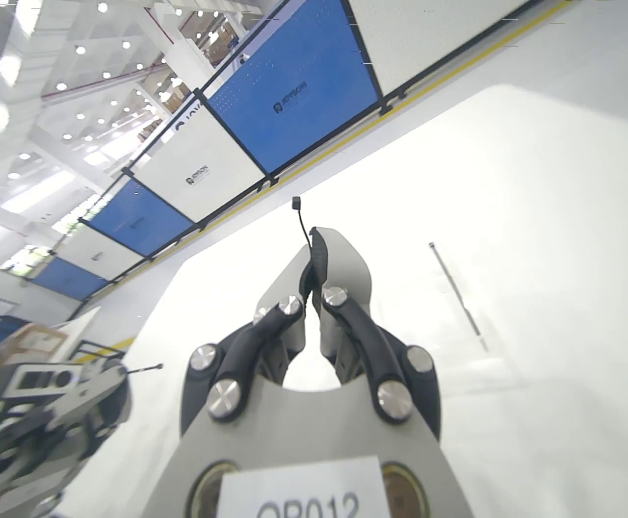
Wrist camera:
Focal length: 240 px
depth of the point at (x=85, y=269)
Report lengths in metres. 3.44 m
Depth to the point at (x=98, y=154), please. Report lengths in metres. 5.54 m
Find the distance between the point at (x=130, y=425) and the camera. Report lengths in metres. 0.40 m
